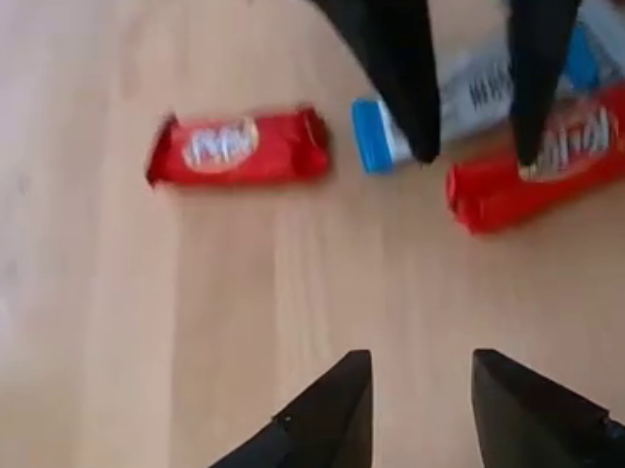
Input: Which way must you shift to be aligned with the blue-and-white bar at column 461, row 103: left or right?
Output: With the gripper as reference, the blue-and-white bar at column 461, row 103 sits to the right.
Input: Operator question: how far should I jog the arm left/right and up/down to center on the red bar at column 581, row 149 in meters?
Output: Depth aside, aligning with the red bar at column 581, row 149 needs a move of 0.058 meters right and 0.037 meters up.
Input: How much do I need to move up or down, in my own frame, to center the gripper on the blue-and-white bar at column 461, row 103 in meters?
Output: Measured in the wrist cam image, the blue-and-white bar at column 461, row 103's vertical distance from the end effector's aim line is 0.051 meters up.
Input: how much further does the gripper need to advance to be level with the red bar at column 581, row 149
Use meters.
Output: Along the tool axis, the red bar at column 581, row 149 sits beyond the tool tip by 0.088 meters.
